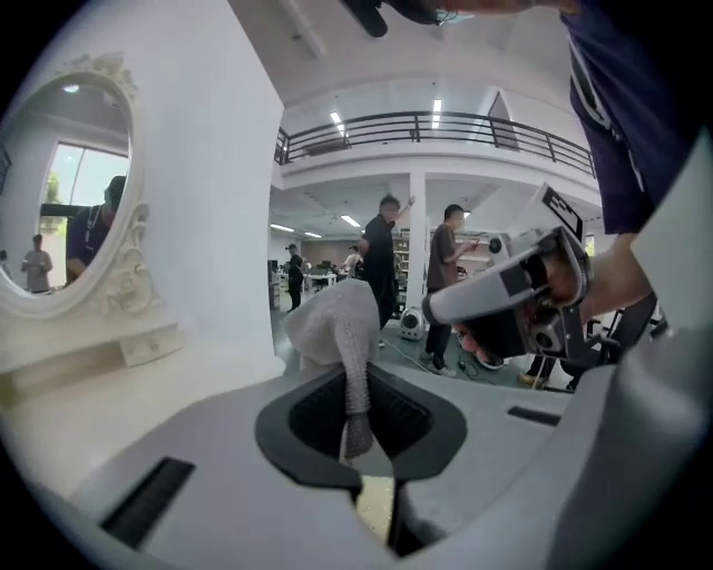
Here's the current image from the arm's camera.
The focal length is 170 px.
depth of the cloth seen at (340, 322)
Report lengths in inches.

approximately 4.1in

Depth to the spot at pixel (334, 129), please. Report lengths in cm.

approximately 243.6cm

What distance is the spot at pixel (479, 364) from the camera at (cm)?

approximately 137.8cm

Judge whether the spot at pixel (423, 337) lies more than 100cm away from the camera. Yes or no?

yes

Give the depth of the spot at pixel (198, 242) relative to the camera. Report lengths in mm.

approximately 478mm

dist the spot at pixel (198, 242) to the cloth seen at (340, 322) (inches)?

approximately 27.3in

